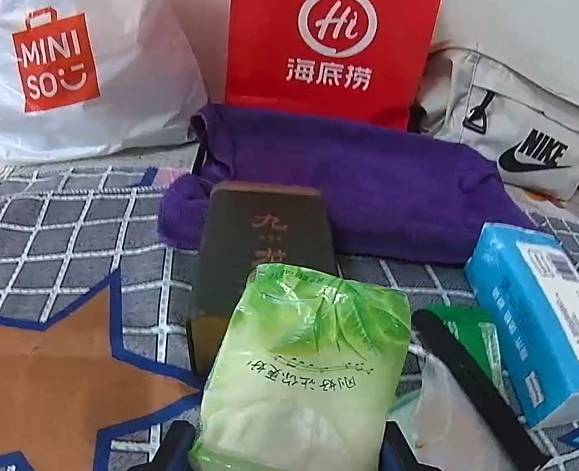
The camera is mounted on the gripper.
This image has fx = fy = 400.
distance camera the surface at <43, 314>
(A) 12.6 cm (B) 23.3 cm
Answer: B
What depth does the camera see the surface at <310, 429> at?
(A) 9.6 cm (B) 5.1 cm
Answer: A
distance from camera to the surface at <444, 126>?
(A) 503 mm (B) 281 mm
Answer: A
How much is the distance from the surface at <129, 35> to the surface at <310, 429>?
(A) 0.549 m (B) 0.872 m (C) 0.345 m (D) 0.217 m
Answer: C
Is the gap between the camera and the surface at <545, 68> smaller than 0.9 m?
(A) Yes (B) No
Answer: A
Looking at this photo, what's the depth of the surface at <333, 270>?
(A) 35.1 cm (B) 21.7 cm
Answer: B
